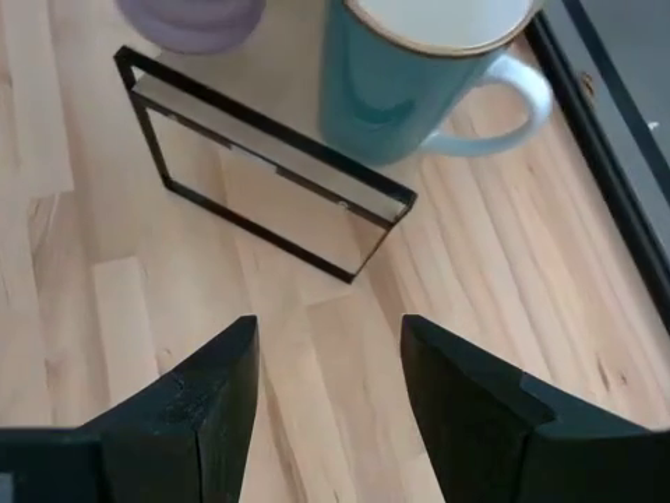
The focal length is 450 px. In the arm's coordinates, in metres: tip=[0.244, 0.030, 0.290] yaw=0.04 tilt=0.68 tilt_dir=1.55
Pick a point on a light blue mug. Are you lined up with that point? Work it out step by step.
Light blue mug: at (412, 49)
Where the gripper would land if lowered straight down: (284, 382)
Gap right in the image ≈ 0.042 m
Gap up in the image ≈ 0.126 m
Image right, in the arm's axes = (cos(yaw), sin(yaw)) = (cos(0.04), sin(0.04)) = (0.999, 0.040)
Image up, in the arm's axes = (-sin(yaw), cos(yaw)) = (-0.040, 0.999)
Move = gap right · image right + gap up · image up = 0.042 · (0.999, 0.040) + 0.126 · (-0.040, 0.999) = (0.037, 0.128) m
Goal = tip + move = (0.244, 0.030) + (0.037, 0.128) = (0.281, 0.158) m
Distance to move = √(0.037² + 0.128²) = 0.133 m
Lined up (within 0.02 m)? 0.133 ≥ 0.02, so no
